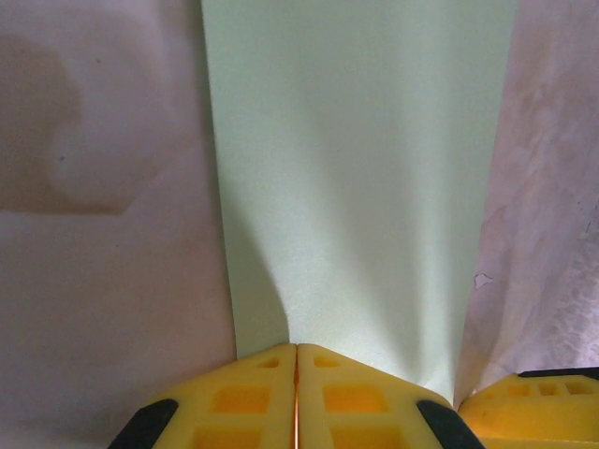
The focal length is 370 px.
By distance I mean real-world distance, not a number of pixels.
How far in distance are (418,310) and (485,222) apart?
4.2cm

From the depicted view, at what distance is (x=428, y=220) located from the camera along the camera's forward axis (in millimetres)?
111

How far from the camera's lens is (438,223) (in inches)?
4.52

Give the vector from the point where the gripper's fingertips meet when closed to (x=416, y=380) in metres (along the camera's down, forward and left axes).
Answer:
(0.024, 0.045, -0.046)

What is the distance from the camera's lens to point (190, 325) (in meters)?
0.07

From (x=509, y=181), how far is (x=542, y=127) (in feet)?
0.08

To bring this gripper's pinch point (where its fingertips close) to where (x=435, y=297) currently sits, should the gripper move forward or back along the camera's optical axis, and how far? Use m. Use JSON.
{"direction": "forward", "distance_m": 0.034}

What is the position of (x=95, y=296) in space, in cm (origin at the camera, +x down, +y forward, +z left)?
(1.1, 6.1, 3.3)

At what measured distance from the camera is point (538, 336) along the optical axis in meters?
0.21

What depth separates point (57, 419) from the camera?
0.06 metres

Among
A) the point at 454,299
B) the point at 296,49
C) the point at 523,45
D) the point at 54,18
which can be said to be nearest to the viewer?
the point at 54,18

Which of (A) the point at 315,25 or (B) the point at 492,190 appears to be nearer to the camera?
(A) the point at 315,25

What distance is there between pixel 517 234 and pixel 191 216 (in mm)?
141

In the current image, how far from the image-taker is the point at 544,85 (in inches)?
5.08

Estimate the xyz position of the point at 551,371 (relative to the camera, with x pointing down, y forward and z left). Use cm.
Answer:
(7.0, 17.6, -12.5)

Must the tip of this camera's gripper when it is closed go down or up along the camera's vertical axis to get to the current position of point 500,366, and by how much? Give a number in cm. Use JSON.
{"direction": "down", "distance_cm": 3.8}

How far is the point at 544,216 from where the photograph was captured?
0.16 metres

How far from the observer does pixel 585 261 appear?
22.6cm

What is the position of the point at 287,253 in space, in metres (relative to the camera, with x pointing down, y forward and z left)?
(0.006, 0.082, 0.001)

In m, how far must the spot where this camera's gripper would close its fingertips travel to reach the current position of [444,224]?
0.06

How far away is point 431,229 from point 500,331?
9.7 cm

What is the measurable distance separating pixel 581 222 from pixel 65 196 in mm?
239

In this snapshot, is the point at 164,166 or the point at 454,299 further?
the point at 454,299

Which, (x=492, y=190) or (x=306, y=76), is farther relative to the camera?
(x=492, y=190)

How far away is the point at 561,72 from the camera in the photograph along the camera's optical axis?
13.3cm

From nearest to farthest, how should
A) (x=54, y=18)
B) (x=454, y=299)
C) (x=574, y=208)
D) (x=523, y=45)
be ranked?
1. (x=54, y=18)
2. (x=523, y=45)
3. (x=454, y=299)
4. (x=574, y=208)

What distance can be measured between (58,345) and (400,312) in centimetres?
9.3
